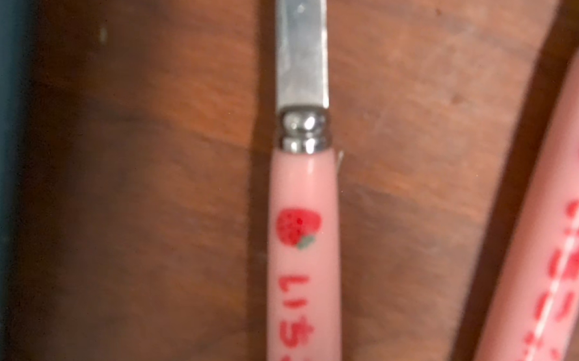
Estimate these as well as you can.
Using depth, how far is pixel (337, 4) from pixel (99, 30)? Approx. 37 mm
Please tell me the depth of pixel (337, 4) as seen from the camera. Approx. 66 mm
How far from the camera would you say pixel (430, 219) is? Approx. 80 mm
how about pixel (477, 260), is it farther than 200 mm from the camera No
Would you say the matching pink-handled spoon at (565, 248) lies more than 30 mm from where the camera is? Yes
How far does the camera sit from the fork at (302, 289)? Approx. 76 mm
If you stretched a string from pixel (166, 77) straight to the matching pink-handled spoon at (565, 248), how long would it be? Approx. 70 mm
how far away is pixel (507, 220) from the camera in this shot Approx. 80 mm
